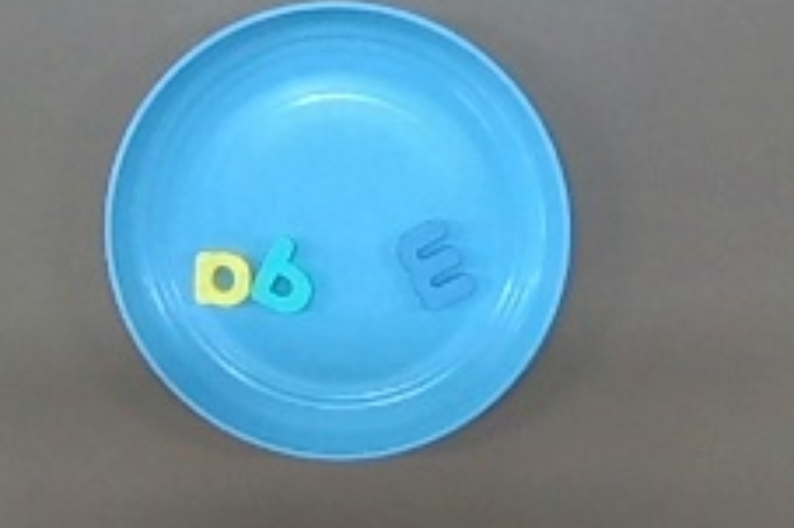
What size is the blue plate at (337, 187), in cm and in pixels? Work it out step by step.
True span ≈ 19.6 cm
Opposite edges: (106, 230), (568, 230)
Span in pixels = 568 - 106 = 462 px
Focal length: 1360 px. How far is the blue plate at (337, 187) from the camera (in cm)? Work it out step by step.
Depth = focal length · true span / span in pixels = 1360 · 19.6 / 462 = 57.7 cm
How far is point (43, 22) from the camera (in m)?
0.585
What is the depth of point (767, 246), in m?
0.603
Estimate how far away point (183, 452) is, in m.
0.617
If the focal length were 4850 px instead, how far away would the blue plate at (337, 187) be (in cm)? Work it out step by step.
Depth = focal length · true span / span in pixels = 4850 · 19.6 / 462 = 205.8 cm
